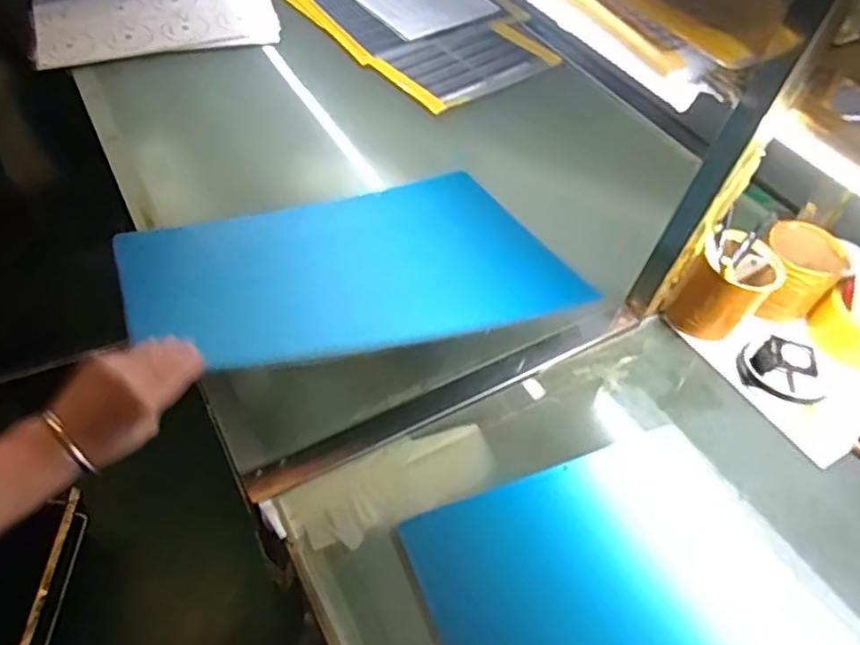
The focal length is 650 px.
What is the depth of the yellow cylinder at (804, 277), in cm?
75.5
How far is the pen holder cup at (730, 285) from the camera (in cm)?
72.4
